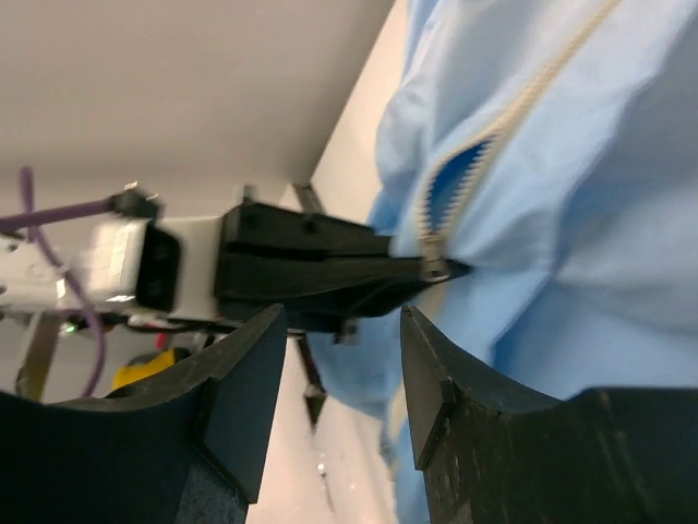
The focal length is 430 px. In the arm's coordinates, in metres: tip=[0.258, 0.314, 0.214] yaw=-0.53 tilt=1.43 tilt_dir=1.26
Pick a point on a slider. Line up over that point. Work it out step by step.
Slider: at (435, 265)
Going straight down, the gripper lands at: (609, 367)
Offset right in the picture ≈ -0.020 m
Offset up in the picture ≈ 0.043 m
Picture right, in the arm's axes = (cos(yaw), sin(yaw)) = (cos(-0.53), sin(-0.53)) = (0.863, -0.506)
Picture up, in the arm's axes = (-sin(yaw), cos(yaw)) = (0.506, 0.863)
Move = offset right × picture right + offset up × picture up = -0.020 × (0.863, -0.506) + 0.043 × (0.506, 0.863) = (0.004, 0.047) m
Goal = tip + move = (0.258, 0.314) + (0.004, 0.047) = (0.262, 0.361) m
Length of the move = √(0.004² + 0.047²) = 0.047 m
Lined up already (within 0.02 m)? 0.047 ≥ 0.02, so no
